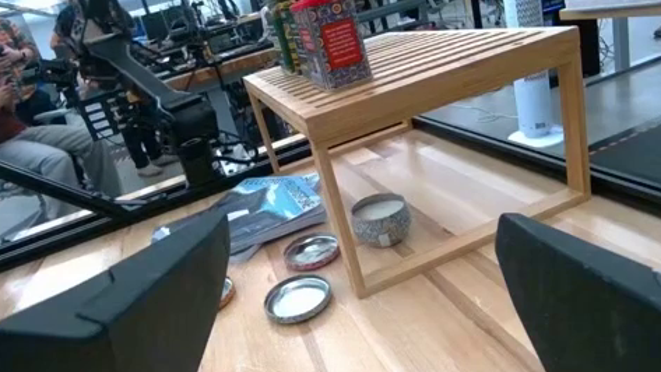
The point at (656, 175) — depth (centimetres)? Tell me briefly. Looking through the camera, the point at (656, 175) is about 188.2 centimetres away.
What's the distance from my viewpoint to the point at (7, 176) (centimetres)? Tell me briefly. In this image, the depth of the point at (7, 176) is roughly 65.0 centimetres.
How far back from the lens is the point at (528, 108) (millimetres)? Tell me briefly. The point at (528, 108) has a depth from the camera of 2481 millimetres.
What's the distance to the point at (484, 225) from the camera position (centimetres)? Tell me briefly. From the viewpoint of this photo, the point at (484, 225) is 44.0 centimetres away.
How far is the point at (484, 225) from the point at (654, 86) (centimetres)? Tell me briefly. Between the point at (484, 225) and the point at (654, 86), the distance is 313.1 centimetres.
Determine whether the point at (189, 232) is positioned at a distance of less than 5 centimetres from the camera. Nope.
